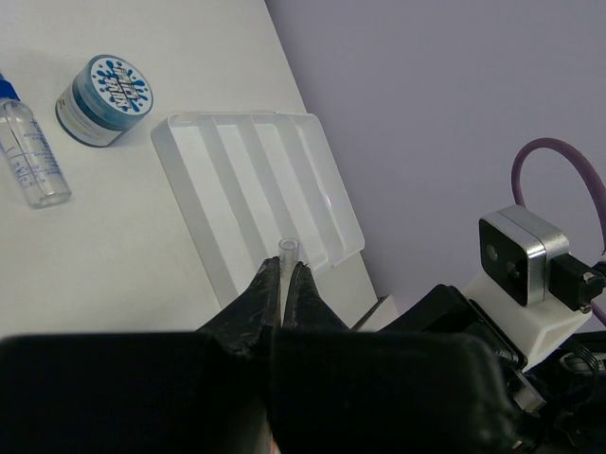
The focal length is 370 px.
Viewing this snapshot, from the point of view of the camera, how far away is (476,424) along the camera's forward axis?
29 millimetres

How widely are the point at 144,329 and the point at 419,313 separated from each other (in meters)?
0.27

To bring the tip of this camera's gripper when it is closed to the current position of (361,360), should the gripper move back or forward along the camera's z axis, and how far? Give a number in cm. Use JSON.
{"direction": "back", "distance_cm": 11.7}

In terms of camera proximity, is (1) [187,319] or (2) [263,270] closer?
(2) [263,270]

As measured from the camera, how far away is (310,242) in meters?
0.63

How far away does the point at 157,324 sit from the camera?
14.89 inches

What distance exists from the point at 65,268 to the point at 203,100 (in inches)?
12.11

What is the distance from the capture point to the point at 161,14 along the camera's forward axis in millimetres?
512

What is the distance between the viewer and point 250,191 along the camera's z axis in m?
0.55

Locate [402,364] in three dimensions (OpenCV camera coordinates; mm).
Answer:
(9, 12, 32)

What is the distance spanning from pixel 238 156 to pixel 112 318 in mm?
292

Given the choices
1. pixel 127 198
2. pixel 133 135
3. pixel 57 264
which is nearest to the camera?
pixel 57 264

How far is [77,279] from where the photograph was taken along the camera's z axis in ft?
1.08

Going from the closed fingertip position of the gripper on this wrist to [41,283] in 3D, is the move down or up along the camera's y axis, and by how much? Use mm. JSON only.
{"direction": "down", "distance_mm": 28}

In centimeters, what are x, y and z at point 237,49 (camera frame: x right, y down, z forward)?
(-11.3, -31.1, 63.6)

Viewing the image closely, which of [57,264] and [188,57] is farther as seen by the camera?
[188,57]

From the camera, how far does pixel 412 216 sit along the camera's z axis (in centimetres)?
74.1

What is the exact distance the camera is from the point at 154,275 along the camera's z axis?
39.1 centimetres

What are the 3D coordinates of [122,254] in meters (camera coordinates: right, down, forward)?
(-0.180, 0.024, 0.370)

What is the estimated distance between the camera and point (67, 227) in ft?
1.10

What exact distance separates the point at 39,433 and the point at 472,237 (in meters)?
0.74

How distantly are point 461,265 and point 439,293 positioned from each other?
0.55m

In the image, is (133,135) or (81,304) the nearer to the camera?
(81,304)

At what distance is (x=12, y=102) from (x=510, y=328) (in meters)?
0.40

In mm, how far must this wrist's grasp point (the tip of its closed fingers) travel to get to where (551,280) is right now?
137

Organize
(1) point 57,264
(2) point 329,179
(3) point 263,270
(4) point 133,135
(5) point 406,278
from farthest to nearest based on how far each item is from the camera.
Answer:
(5) point 406,278, (2) point 329,179, (4) point 133,135, (1) point 57,264, (3) point 263,270

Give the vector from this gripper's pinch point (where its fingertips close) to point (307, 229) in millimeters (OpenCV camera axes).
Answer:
(13, -18, 484)
